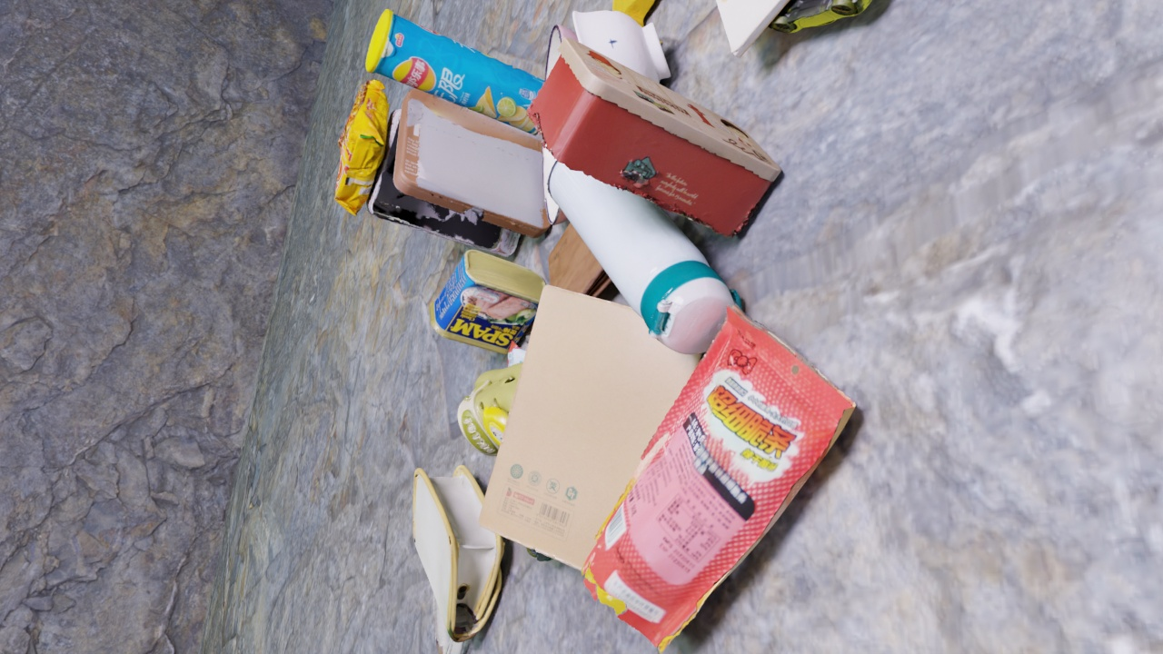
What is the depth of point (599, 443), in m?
0.650
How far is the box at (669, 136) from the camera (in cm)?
59.3
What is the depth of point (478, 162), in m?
0.849
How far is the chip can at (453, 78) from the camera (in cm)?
97.2
